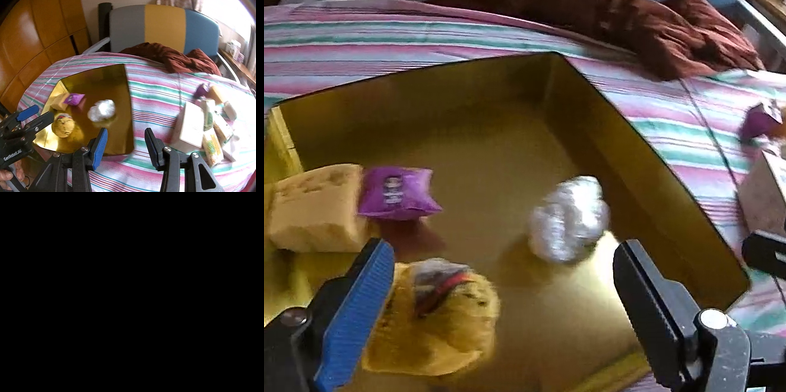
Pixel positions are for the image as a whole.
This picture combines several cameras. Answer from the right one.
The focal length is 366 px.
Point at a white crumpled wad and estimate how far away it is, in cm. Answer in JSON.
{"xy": [570, 217], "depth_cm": 23.7}
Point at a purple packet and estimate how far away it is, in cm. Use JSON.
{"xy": [398, 193], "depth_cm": 23.6}
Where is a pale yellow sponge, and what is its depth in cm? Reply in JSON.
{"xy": [318, 214], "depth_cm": 21.1}
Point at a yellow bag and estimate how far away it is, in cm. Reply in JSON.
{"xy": [439, 318], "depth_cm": 15.8}
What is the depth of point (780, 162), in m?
0.27
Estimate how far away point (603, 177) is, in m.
0.30
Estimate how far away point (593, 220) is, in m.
0.23
